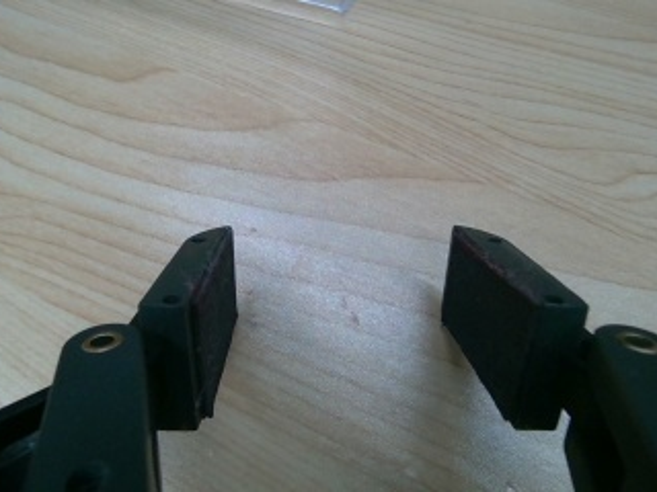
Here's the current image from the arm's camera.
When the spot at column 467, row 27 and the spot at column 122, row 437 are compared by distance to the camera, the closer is the spot at column 122, row 437.
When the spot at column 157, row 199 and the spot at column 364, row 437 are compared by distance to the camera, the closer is the spot at column 364, row 437.
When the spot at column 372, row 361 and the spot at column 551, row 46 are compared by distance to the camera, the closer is the spot at column 372, row 361.
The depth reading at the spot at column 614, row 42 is 165 millimetres.
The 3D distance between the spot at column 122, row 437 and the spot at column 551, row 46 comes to 180 millimetres.
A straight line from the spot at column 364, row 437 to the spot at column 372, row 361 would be 17 millimetres long.
